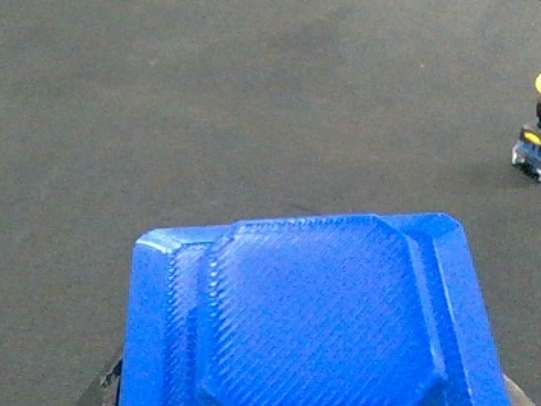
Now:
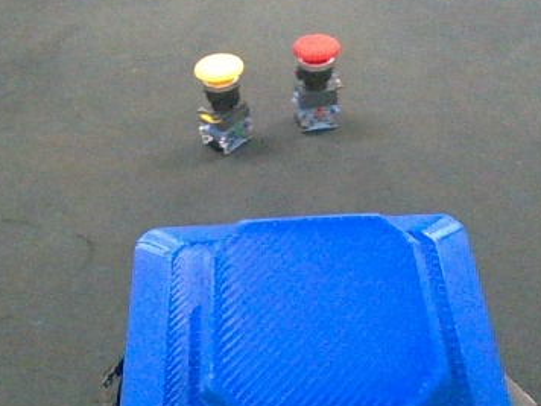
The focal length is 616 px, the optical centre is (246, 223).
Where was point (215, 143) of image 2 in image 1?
[527, 166]
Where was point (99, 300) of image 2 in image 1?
hidden
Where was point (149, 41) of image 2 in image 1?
[434, 35]
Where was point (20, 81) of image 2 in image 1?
[297, 57]
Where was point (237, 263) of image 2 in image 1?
moved
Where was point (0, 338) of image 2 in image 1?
hidden
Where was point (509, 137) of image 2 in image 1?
out of view
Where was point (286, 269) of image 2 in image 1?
moved
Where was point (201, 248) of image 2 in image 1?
moved
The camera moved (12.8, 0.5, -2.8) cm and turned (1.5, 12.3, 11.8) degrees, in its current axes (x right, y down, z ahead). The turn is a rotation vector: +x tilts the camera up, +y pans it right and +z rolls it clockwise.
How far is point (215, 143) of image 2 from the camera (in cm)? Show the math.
In image 1: (527, 166)
Lens distortion: small
With the camera's turn undone = (527, 166) rotated by (-1.5, -12.3, -11.8) degrees = (365, 146)
Disparity in x = 365 - 215 = 150 px
Pixels from centre = 365 - 246 = 119 px
Depth = (focal length * move right - pixels from centre * move ahead) / disparity = (616 * 12.8 - 119 * (-2.8)) / 150 = (7884.8 - (-333.2)) / 150 = 8218 / 150 = 54.8 cm
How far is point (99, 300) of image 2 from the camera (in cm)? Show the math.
In image 1: hidden, so can't triangulate
Estimated depth ≈ 42.5 cm
